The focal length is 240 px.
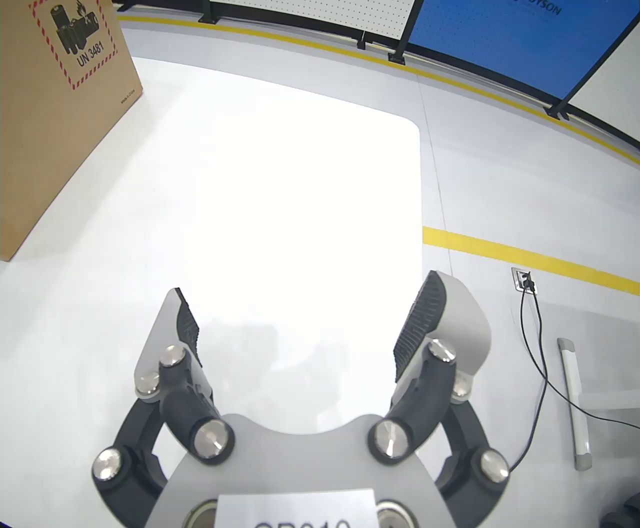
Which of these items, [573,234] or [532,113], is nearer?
[573,234]

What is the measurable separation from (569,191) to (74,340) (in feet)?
7.923

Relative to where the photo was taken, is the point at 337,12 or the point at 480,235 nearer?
the point at 480,235

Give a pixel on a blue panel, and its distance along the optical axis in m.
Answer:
(500, 45), 1.654 m

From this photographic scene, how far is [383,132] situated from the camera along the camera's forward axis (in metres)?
0.384

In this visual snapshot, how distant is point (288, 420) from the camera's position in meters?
0.205

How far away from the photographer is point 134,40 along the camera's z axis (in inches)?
58.15

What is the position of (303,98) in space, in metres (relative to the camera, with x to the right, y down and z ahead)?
(-0.015, -0.268, 0.386)

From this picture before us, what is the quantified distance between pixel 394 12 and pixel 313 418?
248.7 cm

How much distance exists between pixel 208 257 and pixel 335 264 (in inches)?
5.37

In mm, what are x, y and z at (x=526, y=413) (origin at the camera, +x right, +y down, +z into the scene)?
(784, 544, 832)

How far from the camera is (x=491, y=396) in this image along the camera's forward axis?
0.857m

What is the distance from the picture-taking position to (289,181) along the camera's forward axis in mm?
315

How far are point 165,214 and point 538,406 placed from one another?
127.6 cm

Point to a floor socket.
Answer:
(520, 279)

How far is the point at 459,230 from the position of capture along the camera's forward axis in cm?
118.0

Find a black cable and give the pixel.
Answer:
[541,351]

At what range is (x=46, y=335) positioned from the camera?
204 millimetres

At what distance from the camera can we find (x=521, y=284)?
1102mm

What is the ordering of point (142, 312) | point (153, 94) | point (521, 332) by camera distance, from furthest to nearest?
1. point (521, 332)
2. point (153, 94)
3. point (142, 312)
